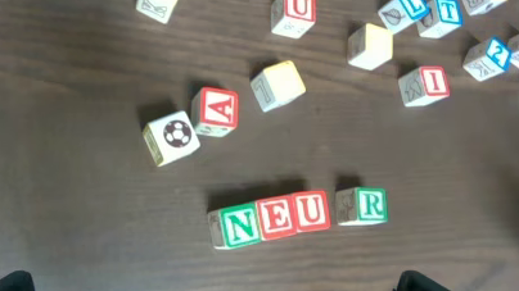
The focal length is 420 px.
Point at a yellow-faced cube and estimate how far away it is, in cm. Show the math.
Location: (371, 39)
Edge pixels: (369, 24), (369, 69)
Size in the image = 69 − 24 = 45 px
Physical size ≈ 4.3 cm
Distance from the camera = focal length × physical size / size in the image = 420 × 4.3 / 45 = 40.1 cm
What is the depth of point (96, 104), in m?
0.324
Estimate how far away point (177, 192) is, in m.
0.328
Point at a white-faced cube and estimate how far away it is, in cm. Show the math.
Location: (486, 63)
Edge pixels: (479, 44), (495, 76)
Size in the image = √((495 − 479)² + (76 − 44)²) = 36 px
Physical size ≈ 3.9 cm
Distance from the camera = focal length × physical size / size in the image = 420 × 3.9 / 36 = 45.5 cm
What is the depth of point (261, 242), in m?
0.340
